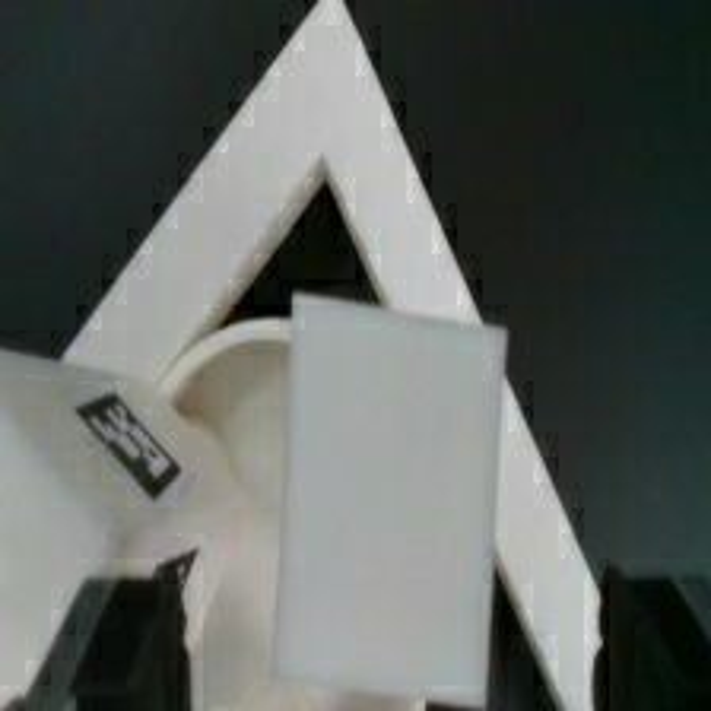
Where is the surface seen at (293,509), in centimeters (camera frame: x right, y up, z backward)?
(-1.1, -1.4, -7.9)

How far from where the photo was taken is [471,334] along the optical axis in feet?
0.262

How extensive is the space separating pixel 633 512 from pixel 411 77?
120 millimetres

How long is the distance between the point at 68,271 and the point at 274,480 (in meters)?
0.084

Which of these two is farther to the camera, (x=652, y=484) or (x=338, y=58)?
(x=652, y=484)

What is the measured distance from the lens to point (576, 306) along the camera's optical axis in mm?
182

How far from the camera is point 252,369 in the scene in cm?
16.6

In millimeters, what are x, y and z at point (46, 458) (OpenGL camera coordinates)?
(-56, -11, -89)

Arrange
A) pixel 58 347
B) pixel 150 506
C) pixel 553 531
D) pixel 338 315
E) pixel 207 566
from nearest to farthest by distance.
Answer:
pixel 338 315, pixel 150 506, pixel 207 566, pixel 553 531, pixel 58 347

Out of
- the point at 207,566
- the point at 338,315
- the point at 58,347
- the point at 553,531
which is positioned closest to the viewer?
the point at 338,315

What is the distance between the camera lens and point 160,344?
0.147 meters

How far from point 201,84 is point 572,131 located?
5.22 inches

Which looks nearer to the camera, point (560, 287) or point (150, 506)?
point (150, 506)

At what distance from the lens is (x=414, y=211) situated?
0.150 meters

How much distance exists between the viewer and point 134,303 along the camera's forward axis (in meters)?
0.147

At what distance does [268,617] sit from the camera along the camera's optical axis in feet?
0.561

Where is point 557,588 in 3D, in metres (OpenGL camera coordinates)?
(0.060, -0.041, -0.154)

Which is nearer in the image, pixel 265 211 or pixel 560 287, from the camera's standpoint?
pixel 265 211

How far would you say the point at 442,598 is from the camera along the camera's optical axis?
0.263 feet

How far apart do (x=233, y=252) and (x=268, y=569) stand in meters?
0.063

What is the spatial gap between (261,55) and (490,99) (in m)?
0.082

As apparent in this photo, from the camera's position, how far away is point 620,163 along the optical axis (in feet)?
0.597

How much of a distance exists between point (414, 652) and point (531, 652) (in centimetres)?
12.3
